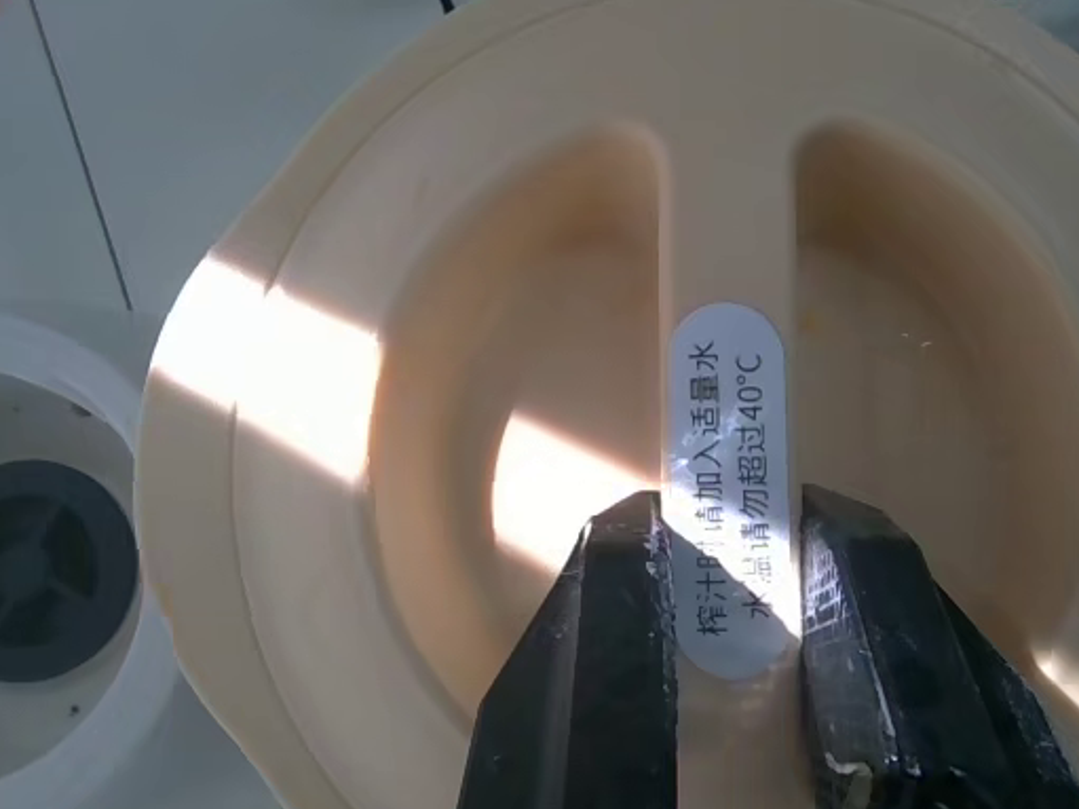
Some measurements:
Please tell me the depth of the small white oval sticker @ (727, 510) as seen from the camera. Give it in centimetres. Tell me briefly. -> In camera coordinates, the small white oval sticker @ (727, 510) has a depth of 9 cm.
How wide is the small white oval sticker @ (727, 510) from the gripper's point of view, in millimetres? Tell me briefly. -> The small white oval sticker @ (727, 510) is roughly 13 mm across.
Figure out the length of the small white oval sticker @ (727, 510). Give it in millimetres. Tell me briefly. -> The overall length of the small white oval sticker @ (727, 510) works out to 42 mm.
